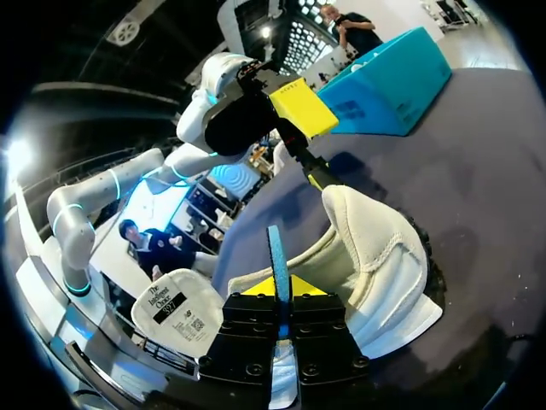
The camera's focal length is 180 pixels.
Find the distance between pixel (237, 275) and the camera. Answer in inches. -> Approximately 16.7 in.
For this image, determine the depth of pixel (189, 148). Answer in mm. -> It's 398 mm away.
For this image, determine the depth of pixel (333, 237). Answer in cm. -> 11.6 cm or so.
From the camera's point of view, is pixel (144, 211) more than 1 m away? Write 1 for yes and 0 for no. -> 1
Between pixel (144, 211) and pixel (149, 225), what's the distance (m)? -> Estimated: 0.186 m.
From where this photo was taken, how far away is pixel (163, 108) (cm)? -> It's about 427.0 cm away.
